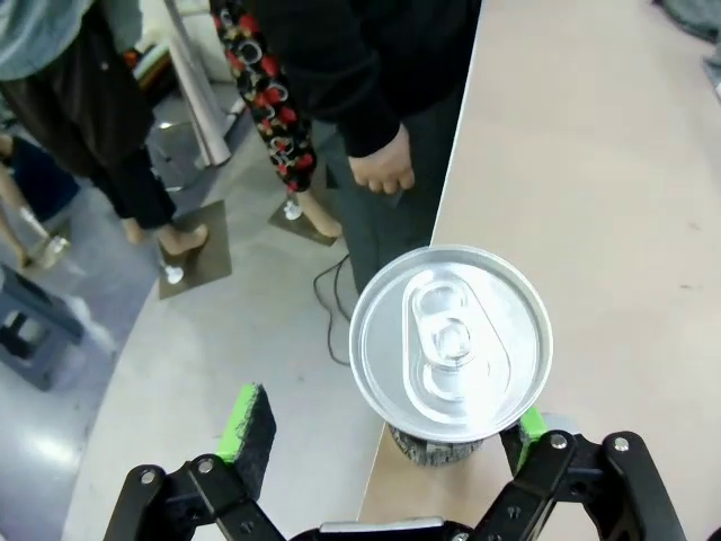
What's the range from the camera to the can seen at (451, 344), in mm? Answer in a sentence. The distance from the camera to the can seen at (451, 344) is 112 millimetres.
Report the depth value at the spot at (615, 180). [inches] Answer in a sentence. The spot at (615, 180) is at a depth of 9.9 inches.
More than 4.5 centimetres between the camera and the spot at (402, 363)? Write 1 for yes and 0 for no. 1
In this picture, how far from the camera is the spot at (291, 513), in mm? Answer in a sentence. The spot at (291, 513) has a depth from the camera of 932 millimetres.
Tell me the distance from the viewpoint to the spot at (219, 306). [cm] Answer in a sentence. Along the camera's viewing axis, the spot at (219, 306) is 133.3 centimetres out.
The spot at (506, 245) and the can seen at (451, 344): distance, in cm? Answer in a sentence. A string stretched from the spot at (506, 245) to the can seen at (451, 344) would measure 14.6 centimetres.
